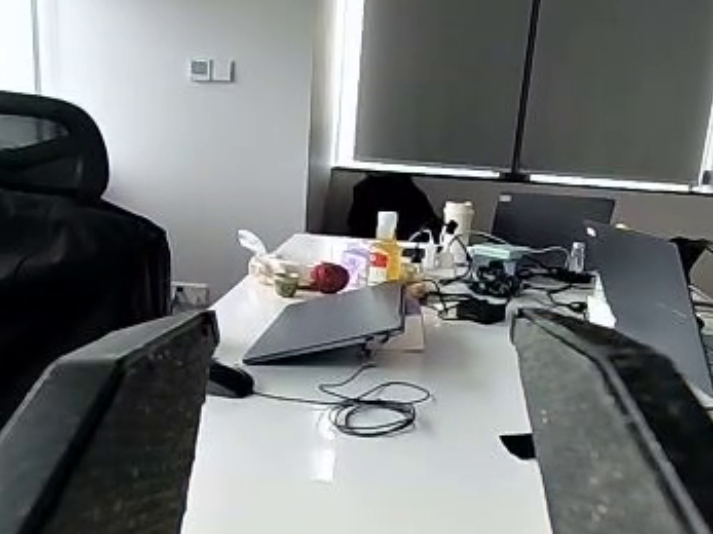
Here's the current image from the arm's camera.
1. Depth-wise, which is further back, point (138, 243) or point (181, 496)?
The farther one is point (138, 243).
2. Could you tell me how far apart point (181, 496) and point (64, 420) really are?
Looks like 3.0cm.
3. depth from camera for point (539, 420)
I'd say 8.9cm.
4. What distance separates point (122, 356) from the camera?
Roughly 7.2cm.
5. Give me the range from the camera to point (590, 333).
It's about 8.0cm away.
